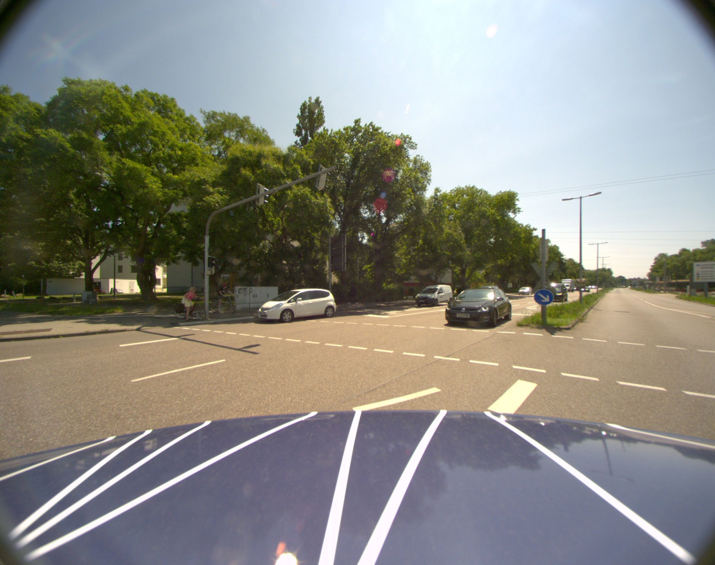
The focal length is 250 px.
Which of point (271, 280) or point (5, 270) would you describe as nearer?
point (271, 280)

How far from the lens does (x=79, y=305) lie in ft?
66.2

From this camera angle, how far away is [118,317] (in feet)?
43.2

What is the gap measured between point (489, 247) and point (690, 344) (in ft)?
143

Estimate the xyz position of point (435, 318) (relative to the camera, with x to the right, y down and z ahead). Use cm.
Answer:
(385, 167, 1259)

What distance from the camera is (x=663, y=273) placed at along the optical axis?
56575 mm

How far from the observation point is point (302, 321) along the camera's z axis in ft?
40.5

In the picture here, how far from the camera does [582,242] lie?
20.0m

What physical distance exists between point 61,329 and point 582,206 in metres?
32.3

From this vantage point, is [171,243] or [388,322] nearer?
[388,322]

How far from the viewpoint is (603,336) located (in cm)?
809

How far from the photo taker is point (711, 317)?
13023 mm

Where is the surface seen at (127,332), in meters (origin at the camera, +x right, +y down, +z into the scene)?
(-8.92, 1.81, 9.70)

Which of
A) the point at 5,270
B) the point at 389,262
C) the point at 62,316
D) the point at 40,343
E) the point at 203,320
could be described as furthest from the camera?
the point at 5,270

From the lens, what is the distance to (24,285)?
4247 centimetres

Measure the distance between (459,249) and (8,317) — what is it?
39.9 meters

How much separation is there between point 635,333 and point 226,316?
16.8 meters

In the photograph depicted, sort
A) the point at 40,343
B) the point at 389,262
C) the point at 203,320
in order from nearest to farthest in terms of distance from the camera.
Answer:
the point at 40,343, the point at 203,320, the point at 389,262

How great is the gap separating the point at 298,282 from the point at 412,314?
9.08 m

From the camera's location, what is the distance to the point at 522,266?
57873 mm

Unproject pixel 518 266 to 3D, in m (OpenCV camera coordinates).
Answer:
(37.07, -4.50, 58.46)

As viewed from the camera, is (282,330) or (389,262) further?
(389,262)

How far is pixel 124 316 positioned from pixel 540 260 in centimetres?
8023
